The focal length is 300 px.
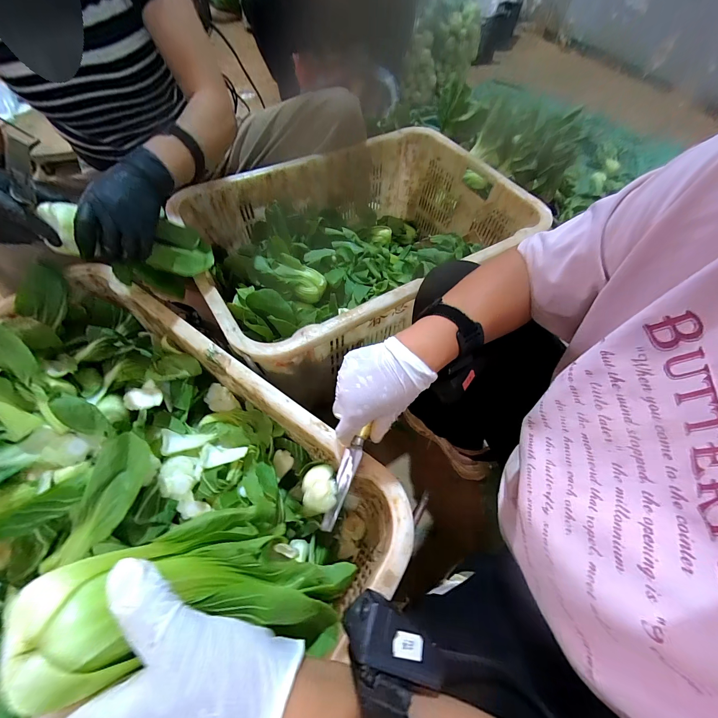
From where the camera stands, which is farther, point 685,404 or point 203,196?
point 203,196

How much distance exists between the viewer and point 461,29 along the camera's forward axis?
1409 mm

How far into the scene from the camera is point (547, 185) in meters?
0.955

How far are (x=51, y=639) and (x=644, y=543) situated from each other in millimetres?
314

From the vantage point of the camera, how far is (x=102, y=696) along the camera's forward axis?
0.486ft

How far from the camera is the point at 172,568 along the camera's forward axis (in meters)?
0.182

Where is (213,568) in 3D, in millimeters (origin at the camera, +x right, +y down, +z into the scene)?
(-93, 134, 195)

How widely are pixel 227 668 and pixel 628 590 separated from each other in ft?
0.723

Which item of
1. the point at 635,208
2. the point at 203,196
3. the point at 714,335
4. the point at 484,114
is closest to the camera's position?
the point at 714,335

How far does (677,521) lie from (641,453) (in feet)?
0.137

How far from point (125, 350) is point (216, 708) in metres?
0.504

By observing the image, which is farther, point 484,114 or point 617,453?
point 484,114

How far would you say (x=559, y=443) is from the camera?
0.846ft

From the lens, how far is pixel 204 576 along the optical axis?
19.0cm

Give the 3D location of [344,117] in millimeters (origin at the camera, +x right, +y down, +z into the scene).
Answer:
(-33, -566, 716)

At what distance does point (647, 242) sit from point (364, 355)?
23.5 cm

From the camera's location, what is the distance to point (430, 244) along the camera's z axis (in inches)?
34.75

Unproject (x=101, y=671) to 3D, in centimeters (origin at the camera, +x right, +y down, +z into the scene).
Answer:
(-12.5, 15.2, 14.8)

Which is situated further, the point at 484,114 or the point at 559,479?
the point at 484,114

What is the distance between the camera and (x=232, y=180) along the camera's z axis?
2.064 ft

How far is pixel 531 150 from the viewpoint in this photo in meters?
0.901

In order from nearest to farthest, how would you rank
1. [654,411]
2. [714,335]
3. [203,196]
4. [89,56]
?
[714,335] → [654,411] → [89,56] → [203,196]

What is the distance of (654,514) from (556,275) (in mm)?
210
